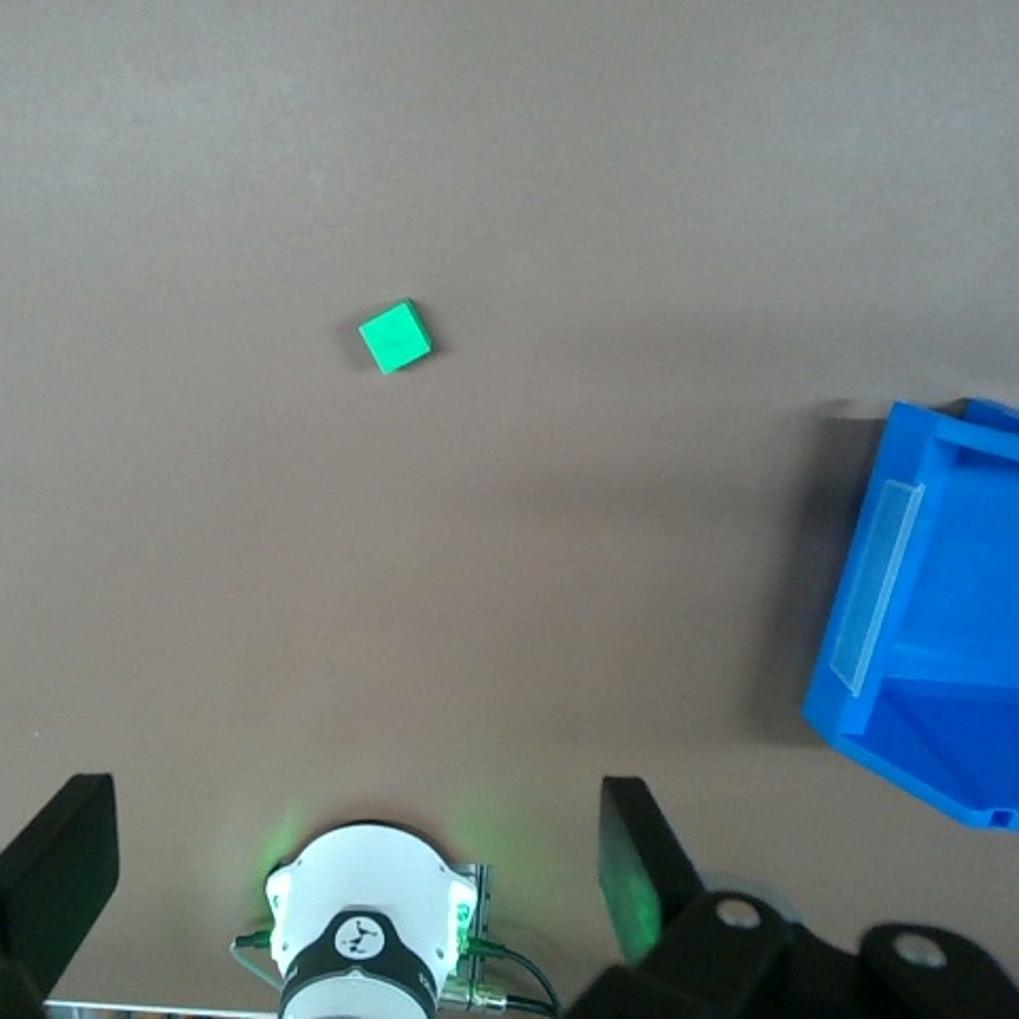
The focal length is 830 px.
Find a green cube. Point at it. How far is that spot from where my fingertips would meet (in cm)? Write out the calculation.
Where the fingertips would meet: at (360, 829), depth ≈ 16.4 cm
Green cube: at (393, 336), depth ≈ 53.2 cm
Ahead = object depth - fingertip depth = 53.2 - 16.4 = 36.8 cm
Right of the fingertips ≈ -0.1 cm
Down from the fingertips ≈ -18.0 cm
Straight-line distance = √(ahead² + right² + down²) = √(36.8² + (-0.1)² + (-18.0)²) = 41.0 cm
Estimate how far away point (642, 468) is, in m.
0.566
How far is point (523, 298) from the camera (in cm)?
53.5
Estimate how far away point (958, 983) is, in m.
0.091
